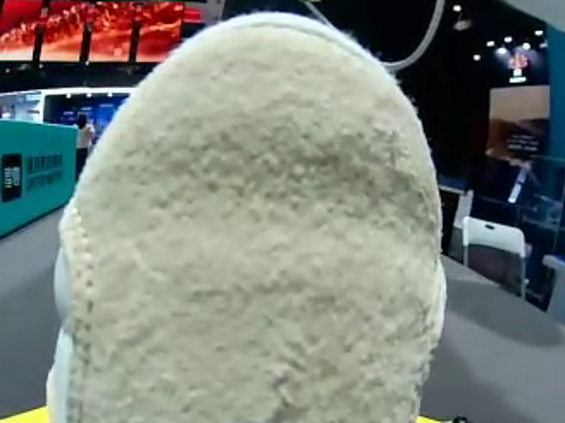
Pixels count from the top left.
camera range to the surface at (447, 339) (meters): 0.23
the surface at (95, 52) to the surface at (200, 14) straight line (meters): 1.74
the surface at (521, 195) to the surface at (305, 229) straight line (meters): 2.91
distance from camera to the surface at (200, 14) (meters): 5.18
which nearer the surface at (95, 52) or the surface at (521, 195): surface at (521, 195)
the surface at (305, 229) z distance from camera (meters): 0.06
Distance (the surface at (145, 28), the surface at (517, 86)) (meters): 5.27
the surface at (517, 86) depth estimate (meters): 3.69
